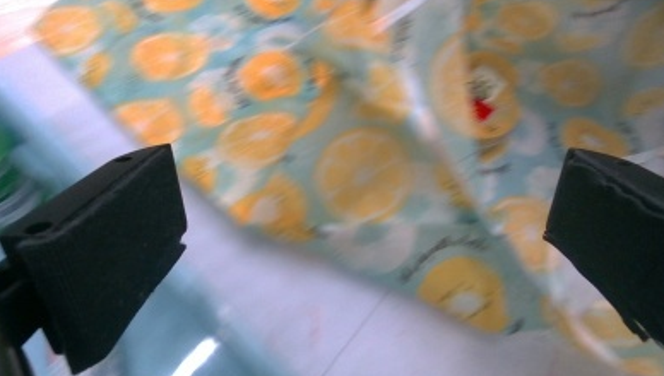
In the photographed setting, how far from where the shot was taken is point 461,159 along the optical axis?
0.165 metres

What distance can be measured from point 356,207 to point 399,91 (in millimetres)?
62

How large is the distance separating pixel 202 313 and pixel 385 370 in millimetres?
99

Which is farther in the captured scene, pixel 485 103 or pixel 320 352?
pixel 485 103

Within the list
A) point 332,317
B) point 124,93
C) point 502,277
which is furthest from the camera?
point 124,93

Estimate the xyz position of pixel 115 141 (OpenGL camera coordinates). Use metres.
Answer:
(-0.138, 0.030, -0.239)

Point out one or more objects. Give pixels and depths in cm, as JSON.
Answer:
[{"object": "fruit-print bag", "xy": [363, 175], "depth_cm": 18.8}]

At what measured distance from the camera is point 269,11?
1.016 feet

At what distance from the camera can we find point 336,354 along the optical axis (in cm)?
19.0

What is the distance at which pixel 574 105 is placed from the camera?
0.291 m

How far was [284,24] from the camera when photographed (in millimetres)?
305

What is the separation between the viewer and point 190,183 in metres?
0.227

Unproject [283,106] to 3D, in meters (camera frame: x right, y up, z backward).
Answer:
(-0.034, 0.056, -0.260)

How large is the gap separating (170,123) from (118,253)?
193mm

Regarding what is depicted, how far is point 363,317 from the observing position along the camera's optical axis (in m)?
0.200

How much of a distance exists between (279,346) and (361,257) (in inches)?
2.44

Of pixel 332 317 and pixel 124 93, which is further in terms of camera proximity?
pixel 124 93

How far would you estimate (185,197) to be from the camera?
22.5 cm
